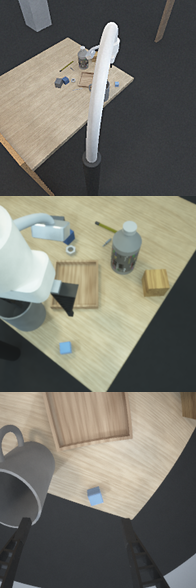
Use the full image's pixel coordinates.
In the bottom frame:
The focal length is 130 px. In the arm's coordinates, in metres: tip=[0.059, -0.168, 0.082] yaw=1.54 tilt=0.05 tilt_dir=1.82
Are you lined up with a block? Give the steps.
Block: at (95, 496)
Going straight down, the gripper lands at: (75, 469)
Gap right in the image ≈ 0.033 m
Gap up in the image ≈ -0.041 m
Image right, in the arm's axes = (cos(yaw), sin(yaw)) = (cos(1.54), sin(1.54)) = (0.031, 1.000)
Image up, in the arm's axes = (-sin(yaw), cos(yaw)) = (-1.000, 0.031)
Move = gap right × image right + gap up × image up = 0.033 × (0.031, 1.000) + (-0.041) × (-1.000, 0.031) = (0.042, 0.032) m
Target = tip + move = (0.059, -0.168) + (0.042, 0.032) = (0.101, -0.136) m
Distance to move = √(0.042² + 0.032²) = 0.053 m
Lined up (within 0.02 m)? 0.053 ≥ 0.02, so no
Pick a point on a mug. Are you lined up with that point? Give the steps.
Mug: at (10, 490)
Going straight down, the gripper lands at: (75, 469)
Gap right in the image ≈ -0.109 m
Gap up in the image ≈ -0.009 m
Image right, in the arm's axes = (cos(yaw), sin(yaw)) = (cos(1.54), sin(1.54)) = (0.031, 1.000)
Image up, in the arm's axes = (-sin(yaw), cos(yaw)) = (-1.000, 0.031)
Move = gap right × image right + gap up × image up = -0.109 × (0.031, 1.000) + (-0.009) × (-1.000, 0.031) = (0.006, -0.109) m
Target = tip + move = (0.059, -0.168) + (0.006, -0.109) = (0.065, -0.277) m
Distance to move = √(0.006² + (-0.109)²) = 0.109 m
Lined up (within 0.02 m)? 0.109 ≥ 0.02, so no
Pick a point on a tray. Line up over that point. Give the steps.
Tray: at (86, 401)
Going straight down, the gripper lands at: (75, 469)
Gap right in the image ≈ 0.019 m
Gap up in the image ≈ 0.117 m
Image right, in the arm's axes = (cos(yaw), sin(yaw)) = (cos(1.54), sin(1.54)) = (0.031, 1.000)
Image up, in the arm's axes = (-sin(yaw), cos(yaw)) = (-1.000, 0.031)
Move = gap right × image right + gap up × image up = 0.019 × (0.031, 1.000) + 0.117 × (-1.000, 0.031) = (-0.116, 0.023) m
Target = tip + move = (0.059, -0.168) + (-0.116, 0.023) = (-0.057, -0.145) m
Distance to move = √((-0.116)² + 0.023²) = 0.118 m
Lined up before moving (within 0.02 m)? 0.118 ≥ 0.02, so no
